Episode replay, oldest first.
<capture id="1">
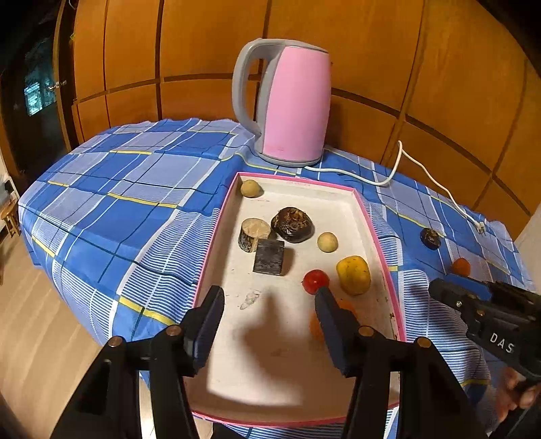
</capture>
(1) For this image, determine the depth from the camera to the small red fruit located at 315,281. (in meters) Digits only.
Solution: 0.193
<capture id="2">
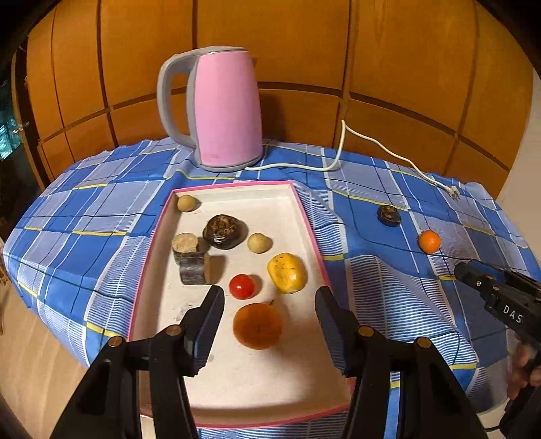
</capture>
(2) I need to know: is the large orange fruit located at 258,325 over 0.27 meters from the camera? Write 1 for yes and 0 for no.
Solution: 0
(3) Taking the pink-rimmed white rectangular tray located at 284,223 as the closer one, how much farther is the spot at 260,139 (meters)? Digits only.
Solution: 0.103
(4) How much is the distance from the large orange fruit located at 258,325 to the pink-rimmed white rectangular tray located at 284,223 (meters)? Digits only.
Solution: 0.164
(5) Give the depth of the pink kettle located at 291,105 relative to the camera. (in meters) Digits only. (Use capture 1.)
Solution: 0.303
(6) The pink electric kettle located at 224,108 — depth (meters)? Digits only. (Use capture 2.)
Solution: 0.302
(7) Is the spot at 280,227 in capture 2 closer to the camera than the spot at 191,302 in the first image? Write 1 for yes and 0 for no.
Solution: 0
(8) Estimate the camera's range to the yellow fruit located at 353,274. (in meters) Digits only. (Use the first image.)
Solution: 0.204
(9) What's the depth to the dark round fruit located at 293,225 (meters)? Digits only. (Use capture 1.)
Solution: 0.243
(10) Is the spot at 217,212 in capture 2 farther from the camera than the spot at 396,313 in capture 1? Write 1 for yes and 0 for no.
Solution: 1
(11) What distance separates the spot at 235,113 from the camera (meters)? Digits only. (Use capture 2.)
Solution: 0.315
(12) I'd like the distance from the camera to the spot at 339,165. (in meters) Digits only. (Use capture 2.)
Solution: 0.437
